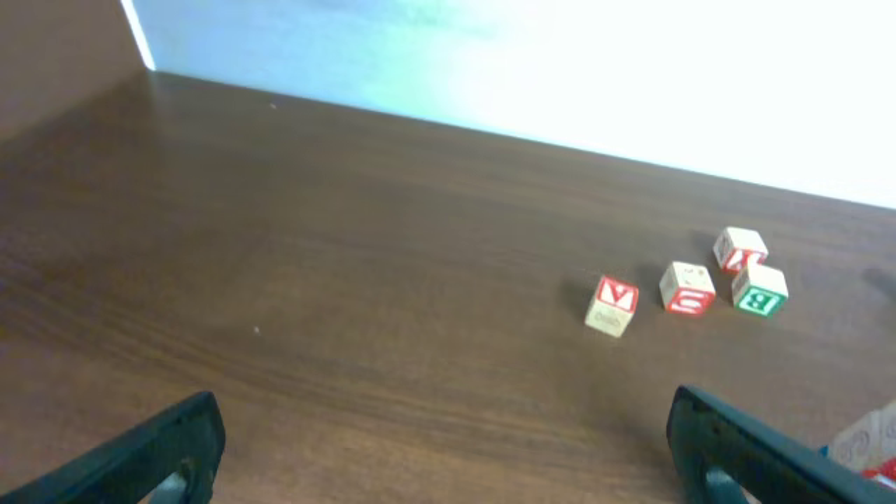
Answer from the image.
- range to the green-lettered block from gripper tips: 39.3 cm
